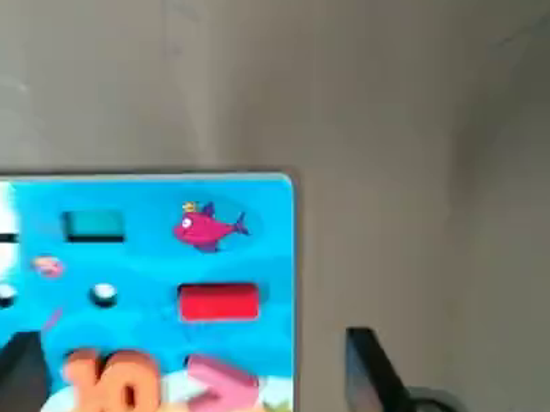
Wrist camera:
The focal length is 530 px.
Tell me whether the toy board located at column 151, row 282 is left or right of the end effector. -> Should be left.
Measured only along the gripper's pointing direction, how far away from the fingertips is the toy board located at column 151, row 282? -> That'd be 7.5 centimeters.
